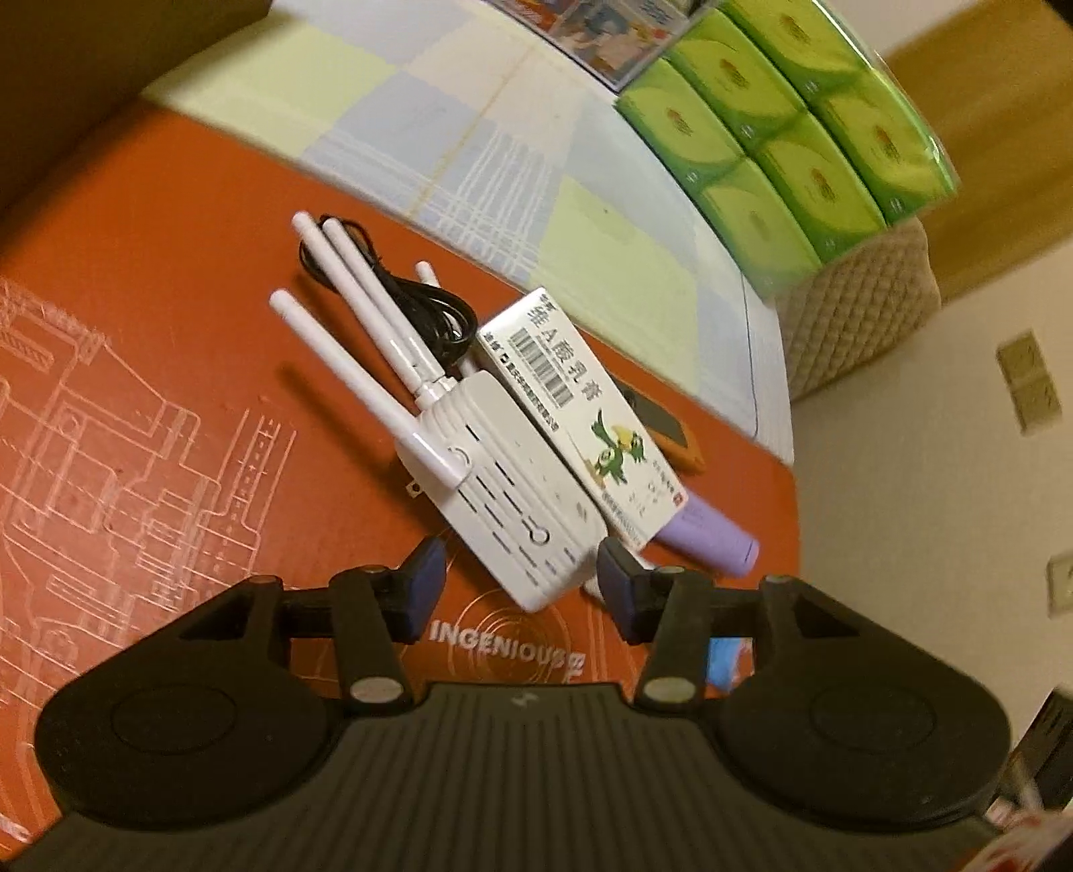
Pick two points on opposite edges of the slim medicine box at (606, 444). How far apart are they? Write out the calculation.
Real size: about 12.5 cm
Endpoints: (505, 309), (666, 524)
Size in pixels = sqrt((666 - 505)^2 + (524 - 309)^2) = 269 px
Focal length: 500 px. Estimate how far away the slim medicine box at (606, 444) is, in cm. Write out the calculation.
Distance = focal length * real size / size in pixels = 500 * 12.5 / 269 = 23.2 cm
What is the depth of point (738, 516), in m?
0.33
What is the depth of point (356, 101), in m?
0.25
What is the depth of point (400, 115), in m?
0.27
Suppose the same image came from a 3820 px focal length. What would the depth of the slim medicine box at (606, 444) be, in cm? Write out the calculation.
Distance = focal length * real size / size in pixels = 3820 * 12.5 / 269 = 177.5 cm
